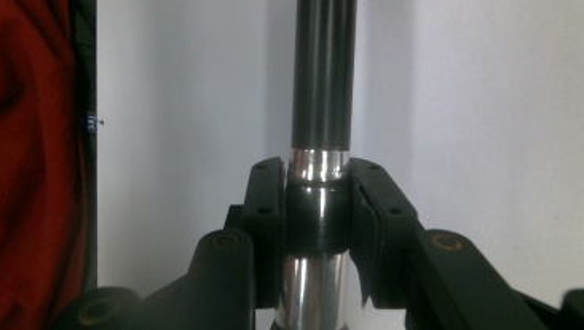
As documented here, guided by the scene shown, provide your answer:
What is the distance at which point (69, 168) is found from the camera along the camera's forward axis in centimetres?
19.6

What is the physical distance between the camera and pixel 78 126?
199mm

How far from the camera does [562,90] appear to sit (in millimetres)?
141

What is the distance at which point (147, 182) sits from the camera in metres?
0.149

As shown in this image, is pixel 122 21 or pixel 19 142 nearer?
pixel 122 21

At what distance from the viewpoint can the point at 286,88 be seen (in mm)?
144

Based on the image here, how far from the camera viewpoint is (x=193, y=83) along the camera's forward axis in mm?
145

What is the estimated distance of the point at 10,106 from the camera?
188 millimetres

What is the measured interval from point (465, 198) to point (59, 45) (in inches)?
8.60

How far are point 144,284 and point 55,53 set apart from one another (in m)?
0.131

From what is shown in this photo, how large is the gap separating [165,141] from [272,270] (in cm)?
9.5

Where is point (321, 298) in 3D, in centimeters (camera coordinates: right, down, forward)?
(0.7, 3.2, 8.4)

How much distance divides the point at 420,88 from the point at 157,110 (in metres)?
0.110

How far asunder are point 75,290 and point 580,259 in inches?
10.92

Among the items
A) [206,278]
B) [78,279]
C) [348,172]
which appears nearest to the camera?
[206,278]

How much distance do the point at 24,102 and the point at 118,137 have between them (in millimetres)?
92

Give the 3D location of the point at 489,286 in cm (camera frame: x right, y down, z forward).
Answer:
(3.2, 2.0, 5.7)

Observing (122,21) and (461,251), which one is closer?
(461,251)

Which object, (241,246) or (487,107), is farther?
(487,107)

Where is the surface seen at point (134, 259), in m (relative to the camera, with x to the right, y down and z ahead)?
(-0.070, 0.042, 0.151)

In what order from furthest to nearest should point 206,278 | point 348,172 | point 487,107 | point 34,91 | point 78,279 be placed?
point 78,279 → point 34,91 → point 487,107 → point 348,172 → point 206,278

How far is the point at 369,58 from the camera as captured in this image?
0.143 m

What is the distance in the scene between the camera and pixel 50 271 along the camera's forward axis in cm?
21.1
